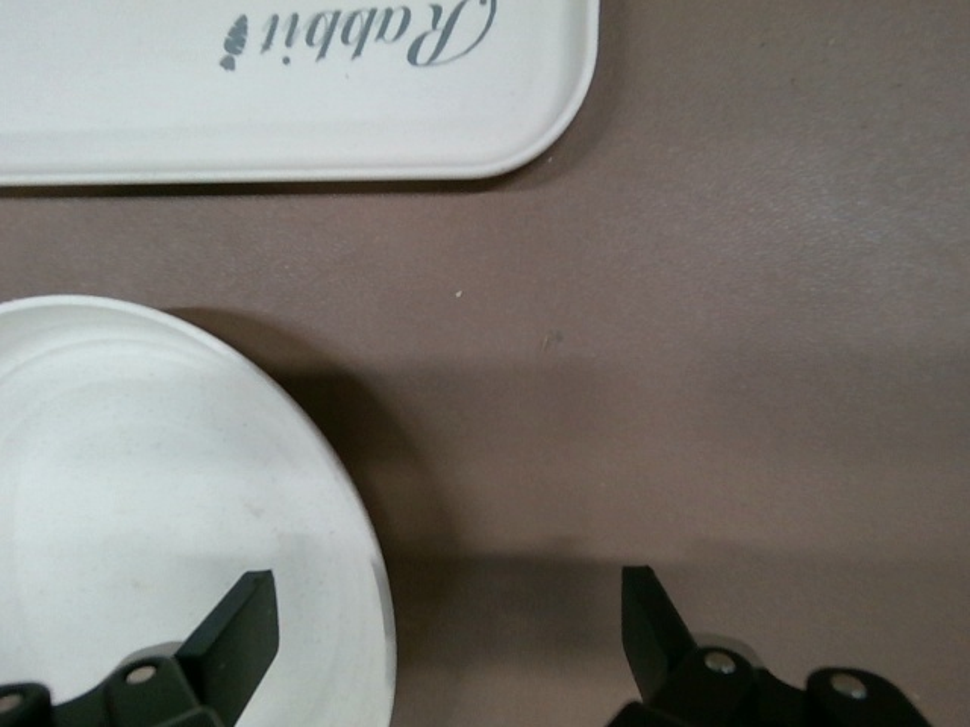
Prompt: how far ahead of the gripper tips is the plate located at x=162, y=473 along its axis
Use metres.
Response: 0.033m.

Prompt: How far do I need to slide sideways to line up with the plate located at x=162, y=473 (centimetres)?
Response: Left by 9.7cm.

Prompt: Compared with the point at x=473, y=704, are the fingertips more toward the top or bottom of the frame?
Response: Top.

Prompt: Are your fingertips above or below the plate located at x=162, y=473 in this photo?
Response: Below.

